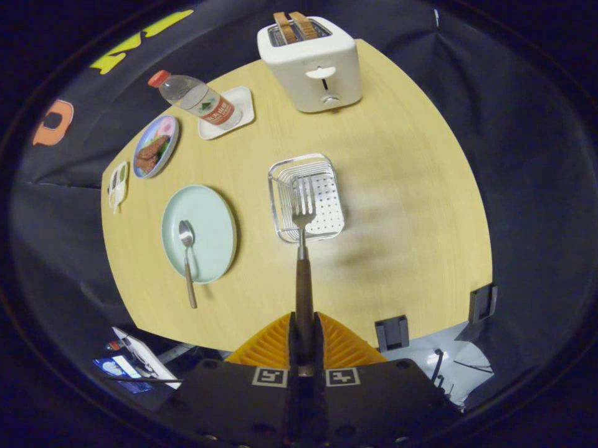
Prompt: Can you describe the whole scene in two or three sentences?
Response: A gripper with orange fingers holds a fork over a light wooden table, with its tines above a white wire basket. Around the basket are a white toaster with two slices of bread, a bottle with a red cap on a small white tray, a plate of food, and a pale green plate with a spoon on it. Dark fabric surrounds the table.

Prompt: depth from camera for the counter at pixel column 402, row 205
Tell me briefly.
Response: Approximately 10.4 inches.

Prompt: How far into the scene is point column 250, row 83, counting from the camera? Tell me briefly.
Response: Maybe 13.4 inches.

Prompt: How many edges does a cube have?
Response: A cube has twelve edges.

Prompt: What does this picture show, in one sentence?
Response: It shows a wide-angle view of a gripper holding a fork above a tabletop set with kitchen items such as a toaster, plates, a bottle and a basket.

Prompt: Judging by depth only, is the white tray at pixel column 245, row 104 nearer to the viewer than point column 374, row 206? Yes or no?
Response: no

